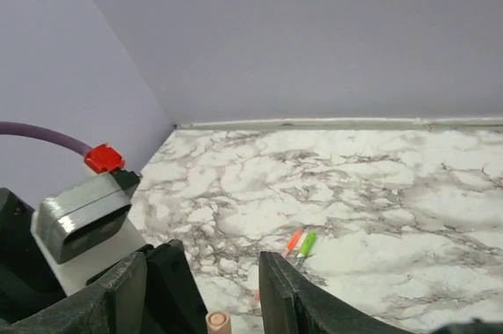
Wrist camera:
Right now, the tan cap is 5.4 cm from the gripper tips.
